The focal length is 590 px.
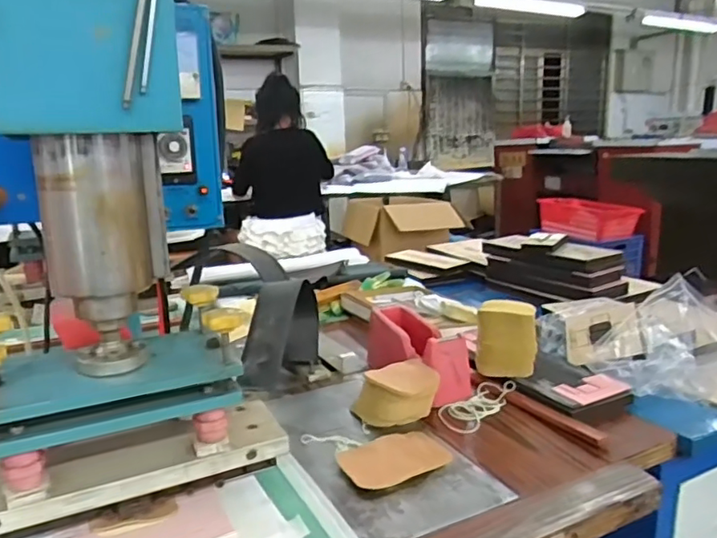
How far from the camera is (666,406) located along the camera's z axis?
0.782 metres

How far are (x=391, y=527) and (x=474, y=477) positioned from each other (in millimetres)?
122

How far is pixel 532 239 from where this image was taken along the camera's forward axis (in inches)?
50.32

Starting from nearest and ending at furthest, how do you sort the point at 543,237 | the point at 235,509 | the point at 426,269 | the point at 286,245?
1. the point at 235,509
2. the point at 543,237
3. the point at 426,269
4. the point at 286,245

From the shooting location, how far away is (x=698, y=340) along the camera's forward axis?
86.1 cm

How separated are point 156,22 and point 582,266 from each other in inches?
36.74

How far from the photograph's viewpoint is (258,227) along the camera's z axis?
2.628 metres

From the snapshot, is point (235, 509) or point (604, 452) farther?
point (604, 452)

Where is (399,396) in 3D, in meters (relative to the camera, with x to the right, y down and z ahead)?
(0.050, 0.158, 0.733)

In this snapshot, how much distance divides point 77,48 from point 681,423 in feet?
2.647

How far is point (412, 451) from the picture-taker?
0.668 m

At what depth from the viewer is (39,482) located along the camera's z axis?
19.69 inches

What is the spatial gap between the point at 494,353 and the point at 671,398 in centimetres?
23.2

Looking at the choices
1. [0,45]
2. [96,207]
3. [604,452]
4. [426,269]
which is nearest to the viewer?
[0,45]

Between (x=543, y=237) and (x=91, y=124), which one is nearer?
(x=91, y=124)

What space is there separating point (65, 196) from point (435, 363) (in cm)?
50.0

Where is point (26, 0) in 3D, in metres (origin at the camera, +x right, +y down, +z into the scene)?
(-0.233, -0.189, 0.417)

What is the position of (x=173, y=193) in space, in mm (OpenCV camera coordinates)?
(-235, -96, 751)

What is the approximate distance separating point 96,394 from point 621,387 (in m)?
0.648

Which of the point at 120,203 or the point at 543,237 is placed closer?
the point at 120,203

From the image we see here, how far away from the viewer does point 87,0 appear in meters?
0.432

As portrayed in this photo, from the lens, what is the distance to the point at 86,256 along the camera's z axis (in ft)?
1.671

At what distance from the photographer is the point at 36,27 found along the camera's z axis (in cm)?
42.3
